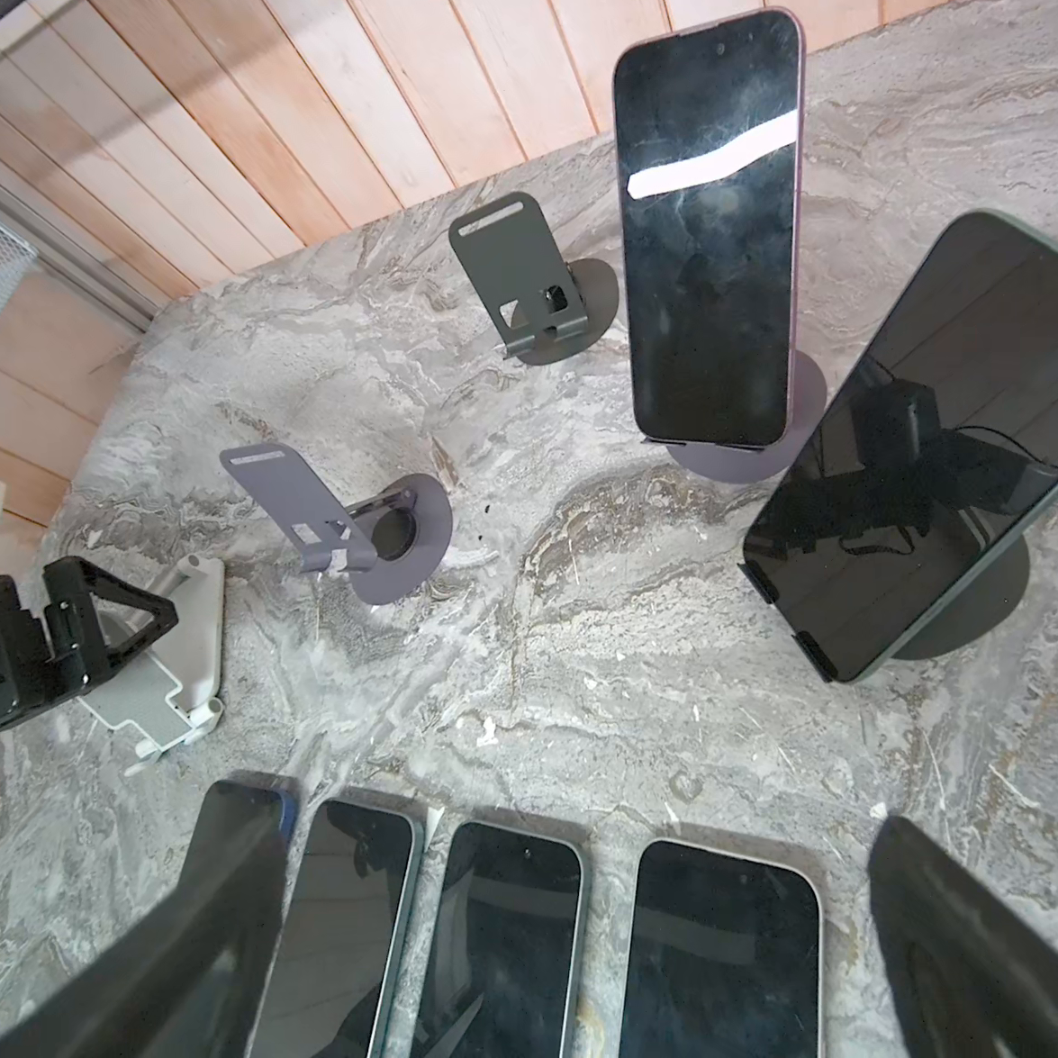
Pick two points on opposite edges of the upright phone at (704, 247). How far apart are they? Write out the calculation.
True size ≈ 7.0 cm
Endpoints: (623, 253), (798, 242)
Apparent size = √((798 - 623)² + (253 - 242)²) = 175 px
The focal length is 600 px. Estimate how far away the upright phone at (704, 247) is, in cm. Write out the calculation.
Depth = focal length · true size / apparent size = 600 · 7.0 / 175 = 24.0 cm
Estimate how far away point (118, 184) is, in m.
0.625
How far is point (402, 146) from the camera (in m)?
0.546
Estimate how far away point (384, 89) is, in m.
0.507
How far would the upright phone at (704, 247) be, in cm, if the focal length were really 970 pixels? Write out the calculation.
Depth = focal length · true size / apparent size = 970 · 7.0 / 175 = 38.8 cm
